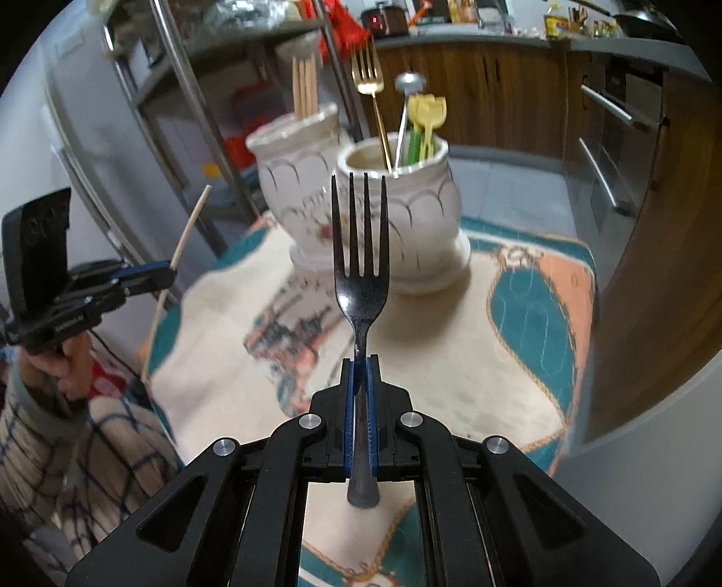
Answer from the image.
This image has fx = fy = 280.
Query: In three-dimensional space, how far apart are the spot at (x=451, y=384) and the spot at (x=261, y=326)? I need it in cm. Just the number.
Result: 18.4
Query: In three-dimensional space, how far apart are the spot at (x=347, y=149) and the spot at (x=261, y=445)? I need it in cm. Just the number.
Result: 20.2
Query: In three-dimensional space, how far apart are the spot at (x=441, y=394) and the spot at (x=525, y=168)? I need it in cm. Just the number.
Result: 161.3
